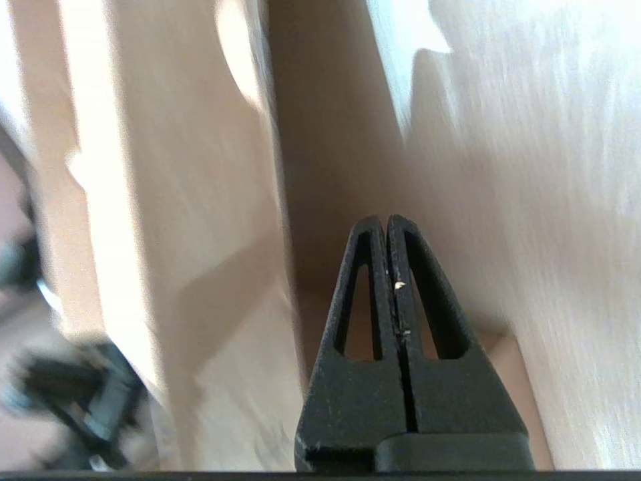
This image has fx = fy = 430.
The range from the camera to the point at 601,87 is 161 millimetres.
The estimated distance from the point at 637,301 to the point at 613,125 is 81 millimetres.
The estimated distance from the point at 561,155 to the point at 565,150 is 3 millimetres.
The actual distance between the point at 601,87 and the point at 626,311 is close to 102 millimetres.
From the lens, the point at 626,311 is about 189 millimetres away.
